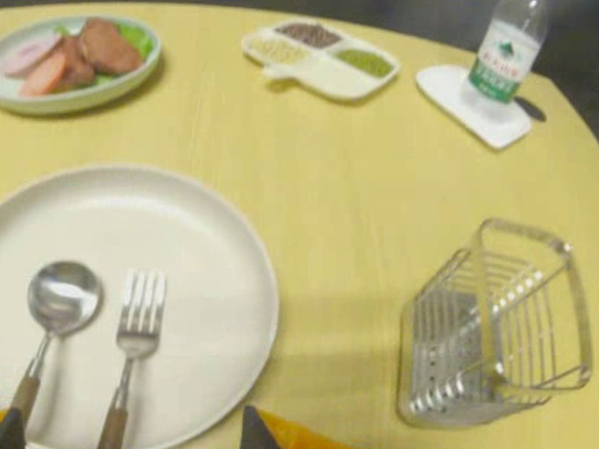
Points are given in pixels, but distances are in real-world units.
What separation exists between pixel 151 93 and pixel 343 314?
304 mm

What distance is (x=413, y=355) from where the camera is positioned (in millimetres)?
257

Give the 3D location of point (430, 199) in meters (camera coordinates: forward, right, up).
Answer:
(0.384, 0.118, 0.026)

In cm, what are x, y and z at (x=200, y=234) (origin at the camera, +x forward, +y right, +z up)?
(29.0, -6.5, -0.8)

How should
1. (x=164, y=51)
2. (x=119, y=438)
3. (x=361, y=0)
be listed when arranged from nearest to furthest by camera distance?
(x=119, y=438) → (x=164, y=51) → (x=361, y=0)

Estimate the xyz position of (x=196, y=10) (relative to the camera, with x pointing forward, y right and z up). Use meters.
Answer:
(0.578, -0.122, 0.364)

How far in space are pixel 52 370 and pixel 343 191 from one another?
0.263 metres

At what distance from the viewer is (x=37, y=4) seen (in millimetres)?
618

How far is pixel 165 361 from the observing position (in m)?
0.230

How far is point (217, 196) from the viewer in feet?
0.951

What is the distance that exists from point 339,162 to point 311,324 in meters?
0.175

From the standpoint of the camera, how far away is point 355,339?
0.277 metres

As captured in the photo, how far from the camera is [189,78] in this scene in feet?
1.443

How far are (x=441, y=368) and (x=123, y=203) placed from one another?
0.238m

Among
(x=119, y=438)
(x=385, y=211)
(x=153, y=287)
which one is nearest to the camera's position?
(x=119, y=438)

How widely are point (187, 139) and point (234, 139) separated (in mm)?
42

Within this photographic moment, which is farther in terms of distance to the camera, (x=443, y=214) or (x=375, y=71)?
(x=375, y=71)

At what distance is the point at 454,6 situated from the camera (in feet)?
2.155

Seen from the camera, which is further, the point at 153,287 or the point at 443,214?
the point at 443,214

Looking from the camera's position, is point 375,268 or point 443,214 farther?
point 443,214

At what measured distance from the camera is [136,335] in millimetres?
236

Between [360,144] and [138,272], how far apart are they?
24.8cm

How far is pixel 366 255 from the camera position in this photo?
1.066ft
